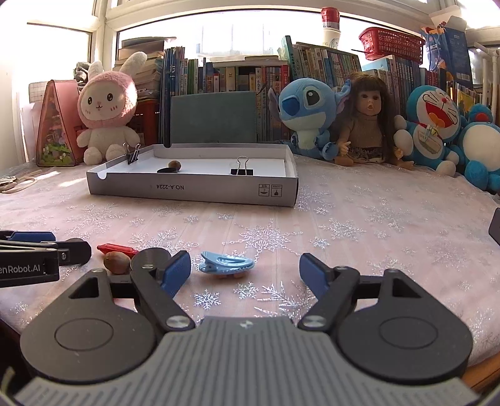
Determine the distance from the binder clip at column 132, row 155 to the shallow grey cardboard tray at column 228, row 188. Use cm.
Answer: They're about 25.2 cm apart.
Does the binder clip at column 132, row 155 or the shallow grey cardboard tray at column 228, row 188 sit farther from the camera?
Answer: The farther one is the binder clip.
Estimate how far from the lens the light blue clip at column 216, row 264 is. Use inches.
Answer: The camera is 6.1 in from the light blue clip at column 216, row 264.
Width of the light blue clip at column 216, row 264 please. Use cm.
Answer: I'd say 1.4 cm.
